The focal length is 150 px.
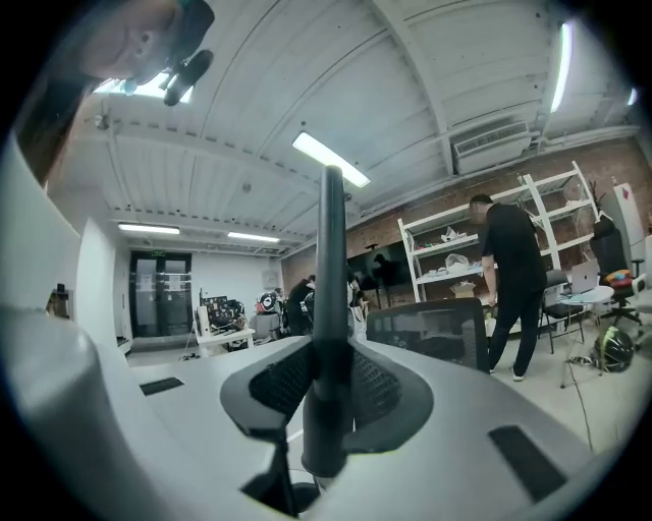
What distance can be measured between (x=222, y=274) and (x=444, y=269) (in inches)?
223.27

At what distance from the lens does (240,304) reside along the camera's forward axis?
309.5 cm

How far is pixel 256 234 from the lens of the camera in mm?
3540

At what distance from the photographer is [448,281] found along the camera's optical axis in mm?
2292

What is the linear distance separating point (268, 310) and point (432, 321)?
2.342 meters

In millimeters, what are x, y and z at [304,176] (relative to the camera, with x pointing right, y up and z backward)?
(-439, 1467, -2351)

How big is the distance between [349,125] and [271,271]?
502.4 cm

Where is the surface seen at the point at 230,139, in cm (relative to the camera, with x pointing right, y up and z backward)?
(-121.8, 152.8, -139.1)

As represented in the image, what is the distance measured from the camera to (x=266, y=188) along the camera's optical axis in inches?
97.41

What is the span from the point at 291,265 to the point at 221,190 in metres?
3.574

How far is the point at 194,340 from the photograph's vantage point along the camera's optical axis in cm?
320.1

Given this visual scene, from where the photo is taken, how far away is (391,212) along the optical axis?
124.50 inches

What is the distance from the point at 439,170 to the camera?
7.811 feet

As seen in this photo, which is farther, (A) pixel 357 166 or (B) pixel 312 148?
(A) pixel 357 166

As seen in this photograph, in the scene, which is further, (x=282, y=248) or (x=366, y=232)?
(x=282, y=248)

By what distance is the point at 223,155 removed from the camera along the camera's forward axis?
1408 millimetres

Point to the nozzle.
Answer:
[330, 305]

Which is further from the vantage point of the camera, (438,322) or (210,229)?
(210,229)
